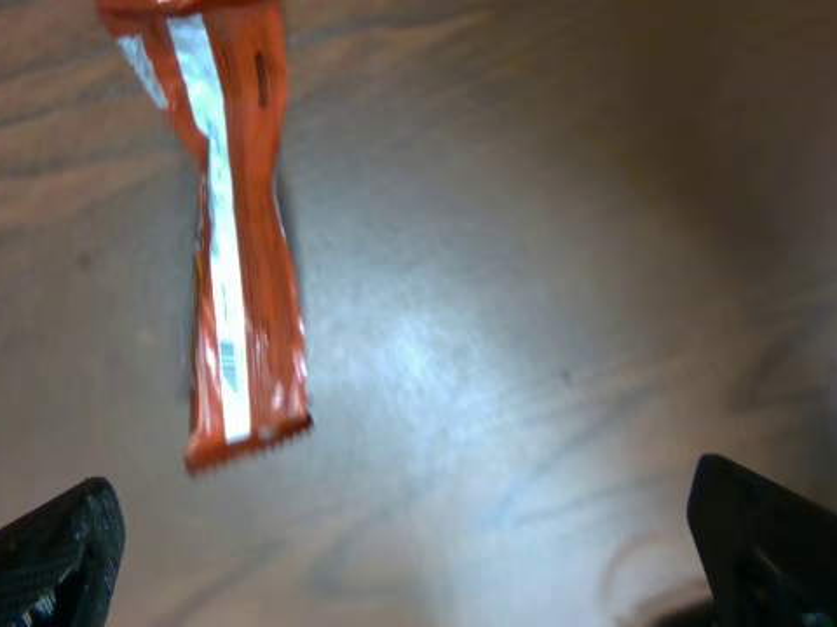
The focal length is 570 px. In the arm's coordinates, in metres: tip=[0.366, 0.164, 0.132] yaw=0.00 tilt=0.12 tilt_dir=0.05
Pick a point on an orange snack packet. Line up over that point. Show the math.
Orange snack packet: pixel (201, 46)
Going straight down, the gripper lands at: (350, 254)
Gap right in the image ≈ -0.047 m
Gap up in the image ≈ 0.074 m
Image right, in the arm's axes = (cos(yaw), sin(yaw)) = (cos(0.00), sin(0.00)) = (1.000, 0.000)
Image up, in the arm's axes = (-sin(yaw), cos(yaw)) = (0.000, 1.000)
Move = gap right × image right + gap up × image up = -0.047 × (1.000, 0.000) + 0.074 × (0.000, 1.000) = (-0.047, 0.074) m
Goal = tip + move = (0.366, 0.164) + (-0.047, 0.074) = (0.319, 0.238) m
Length of the move = √((-0.047)² + 0.074²) = 0.088 m
Already lined up (within 0.02 m)? 0.088 ≥ 0.02, so no
